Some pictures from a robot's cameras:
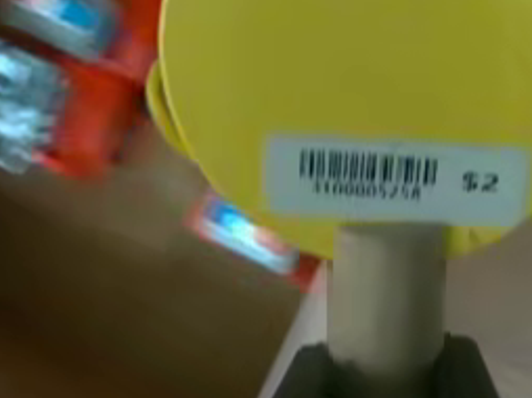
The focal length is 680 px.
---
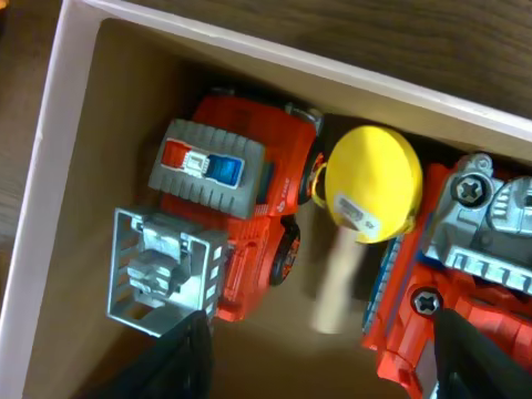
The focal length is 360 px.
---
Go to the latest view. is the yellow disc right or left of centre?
Right
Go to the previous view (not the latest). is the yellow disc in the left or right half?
Right
